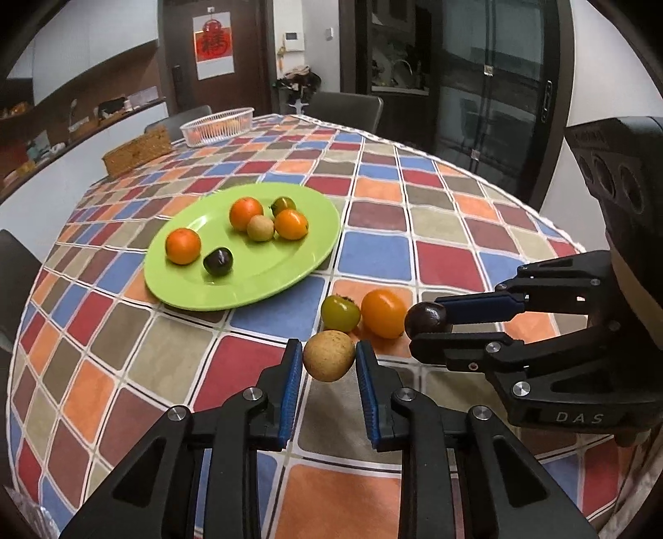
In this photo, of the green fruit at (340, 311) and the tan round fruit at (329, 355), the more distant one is the green fruit.
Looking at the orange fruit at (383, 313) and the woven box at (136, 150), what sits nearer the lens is the orange fruit.
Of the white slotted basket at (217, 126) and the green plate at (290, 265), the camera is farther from the white slotted basket.
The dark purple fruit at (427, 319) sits 135 mm from the camera.
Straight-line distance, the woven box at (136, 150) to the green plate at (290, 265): 821 mm.
